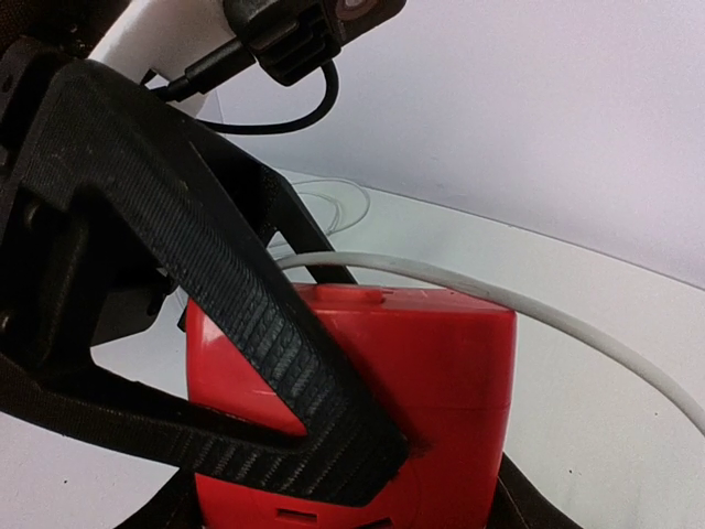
Input: From the camera, how far is point (575,141)? In cm, please. Round it.
Output: 32 cm from the camera.
Input: I'd like to know how much farther point (433,215) is than point (610,385) from where the camera is. In cm, please. Round it.
Output: Estimated 20 cm.
Input: Estimate the camera's range to point (486,165). In cm, please. Round it.
Output: Maybe 40 cm.
